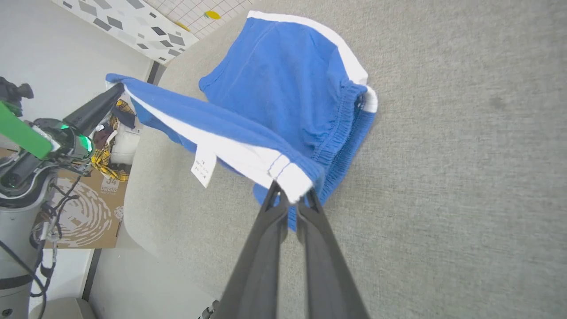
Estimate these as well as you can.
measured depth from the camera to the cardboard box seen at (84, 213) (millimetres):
1357
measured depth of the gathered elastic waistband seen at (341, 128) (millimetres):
183
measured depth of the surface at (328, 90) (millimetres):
206
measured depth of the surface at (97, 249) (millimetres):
1523
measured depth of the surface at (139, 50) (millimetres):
1451
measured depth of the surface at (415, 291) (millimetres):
145
